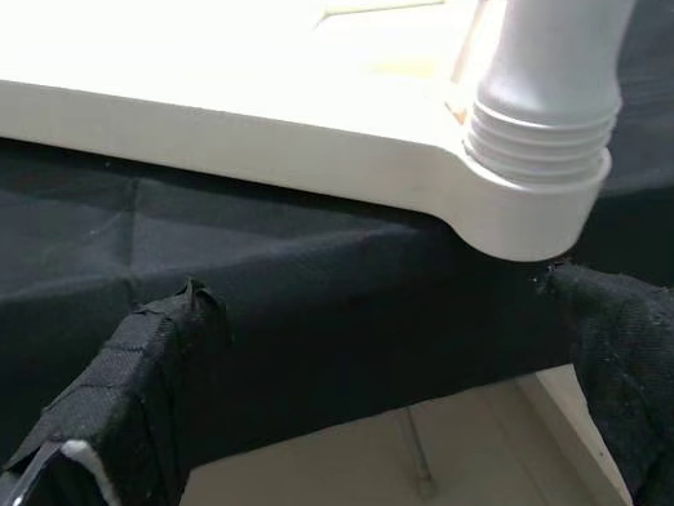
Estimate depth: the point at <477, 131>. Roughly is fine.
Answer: Somewhere near 18 cm.
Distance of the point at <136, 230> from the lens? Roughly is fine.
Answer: Its depth is about 23 cm.
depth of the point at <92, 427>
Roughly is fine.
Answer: That's 6 cm.
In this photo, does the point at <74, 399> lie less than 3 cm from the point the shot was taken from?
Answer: no
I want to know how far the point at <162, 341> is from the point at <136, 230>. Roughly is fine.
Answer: I'd say 17 cm.
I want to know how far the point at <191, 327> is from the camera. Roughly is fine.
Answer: 9 cm, roughly.
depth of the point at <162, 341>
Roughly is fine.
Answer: That's 8 cm.
